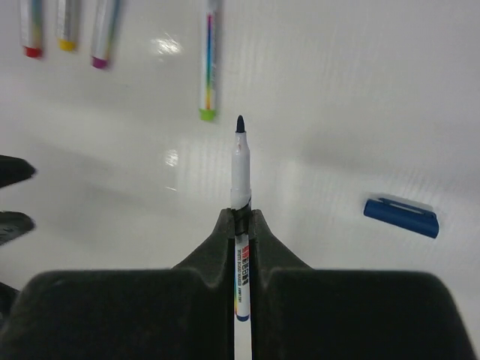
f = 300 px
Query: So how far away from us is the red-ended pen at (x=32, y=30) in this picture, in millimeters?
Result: Roughly 216 millimeters.
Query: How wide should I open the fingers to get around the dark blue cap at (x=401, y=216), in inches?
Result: Just about 0.6 inches.
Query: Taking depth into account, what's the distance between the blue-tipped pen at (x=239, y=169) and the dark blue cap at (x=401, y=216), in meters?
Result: I get 0.106 meters.
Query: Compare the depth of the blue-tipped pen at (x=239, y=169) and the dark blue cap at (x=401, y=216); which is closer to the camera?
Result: I'd say the blue-tipped pen.
